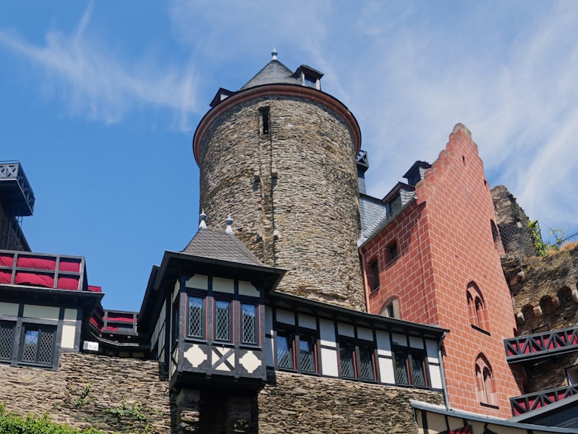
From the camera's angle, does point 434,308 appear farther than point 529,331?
No

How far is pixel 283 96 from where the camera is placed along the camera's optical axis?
101ft

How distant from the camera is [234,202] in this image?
95.2 feet

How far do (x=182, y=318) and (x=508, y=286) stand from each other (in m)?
16.6

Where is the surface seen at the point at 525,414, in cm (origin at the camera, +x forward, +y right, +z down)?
(2290, 697, 583)

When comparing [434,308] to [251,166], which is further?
[251,166]

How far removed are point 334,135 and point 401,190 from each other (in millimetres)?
3908

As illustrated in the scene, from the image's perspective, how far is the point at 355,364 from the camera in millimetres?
21983

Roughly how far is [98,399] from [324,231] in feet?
39.7

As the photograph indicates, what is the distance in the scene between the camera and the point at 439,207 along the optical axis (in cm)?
2732

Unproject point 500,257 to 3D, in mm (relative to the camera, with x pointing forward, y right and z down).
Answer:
(31024, 8450, 1612)

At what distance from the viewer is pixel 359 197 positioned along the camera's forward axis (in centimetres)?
3204

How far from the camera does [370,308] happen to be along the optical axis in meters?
28.1

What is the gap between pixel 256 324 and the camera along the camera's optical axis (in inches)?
770

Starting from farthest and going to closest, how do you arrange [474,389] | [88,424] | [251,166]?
[251,166] → [474,389] → [88,424]

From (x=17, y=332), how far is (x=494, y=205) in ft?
79.5

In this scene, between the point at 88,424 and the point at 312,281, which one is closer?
the point at 88,424

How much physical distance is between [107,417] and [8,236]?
1572 centimetres

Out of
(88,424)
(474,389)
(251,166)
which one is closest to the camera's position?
(88,424)

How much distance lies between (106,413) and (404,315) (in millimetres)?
11584

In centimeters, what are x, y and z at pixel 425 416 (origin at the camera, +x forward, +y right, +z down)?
(2195, 389, 569)

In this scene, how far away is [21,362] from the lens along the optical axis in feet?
61.3

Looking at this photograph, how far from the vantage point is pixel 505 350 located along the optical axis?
27.4m
